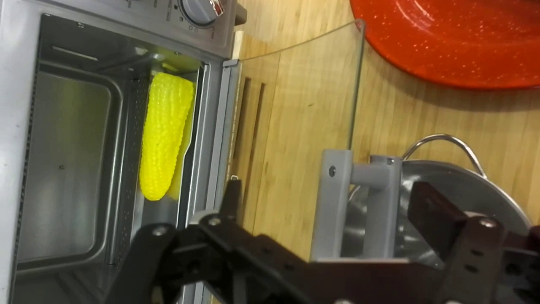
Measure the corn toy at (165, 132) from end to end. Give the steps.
True size: about 15.8 cm
Edges: (155, 200), (174, 75)
Apparent size = sqrt((174 - 155)^2 + (200 - 75)^2) = 126 px
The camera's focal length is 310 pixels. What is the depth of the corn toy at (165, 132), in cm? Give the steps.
Depth = focal length * true size / apparent size = 310 * 15.8 / 126 = 38.9 cm
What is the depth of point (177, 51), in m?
0.308
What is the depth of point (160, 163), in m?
0.375
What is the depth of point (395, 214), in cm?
20.0
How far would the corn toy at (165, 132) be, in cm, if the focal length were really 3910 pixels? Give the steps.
Depth = focal length * true size / apparent size = 3910 * 15.8 / 126 = 490.3 cm
